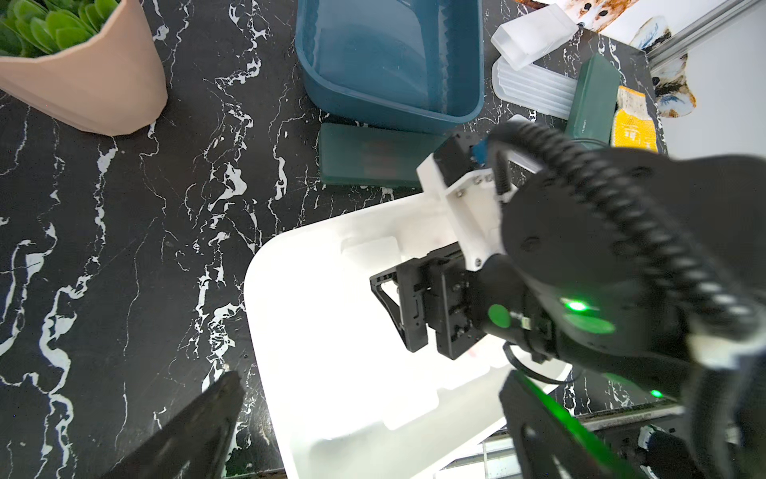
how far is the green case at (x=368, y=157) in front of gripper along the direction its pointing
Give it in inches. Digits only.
11.3
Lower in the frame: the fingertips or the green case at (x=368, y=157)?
the fingertips
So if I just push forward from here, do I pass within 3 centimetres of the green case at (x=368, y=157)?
yes
